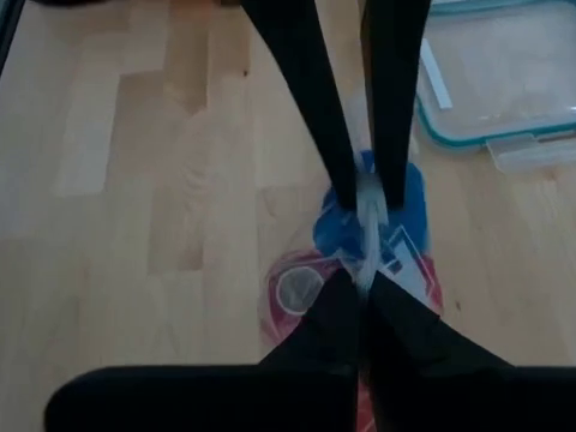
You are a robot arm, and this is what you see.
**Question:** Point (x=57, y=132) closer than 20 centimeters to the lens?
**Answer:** No

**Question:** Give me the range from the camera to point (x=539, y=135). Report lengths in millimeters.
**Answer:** Close to 331 millimeters.

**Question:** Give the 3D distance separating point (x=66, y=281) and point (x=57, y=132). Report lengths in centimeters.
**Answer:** Close to 14.8 centimeters.

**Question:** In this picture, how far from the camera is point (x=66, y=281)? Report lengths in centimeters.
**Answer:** That's 30.9 centimeters.

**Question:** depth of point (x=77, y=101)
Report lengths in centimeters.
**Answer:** Roughly 38.8 centimeters from the viewpoint.

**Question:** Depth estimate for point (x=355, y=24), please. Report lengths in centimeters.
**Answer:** It's 41.1 centimeters away.

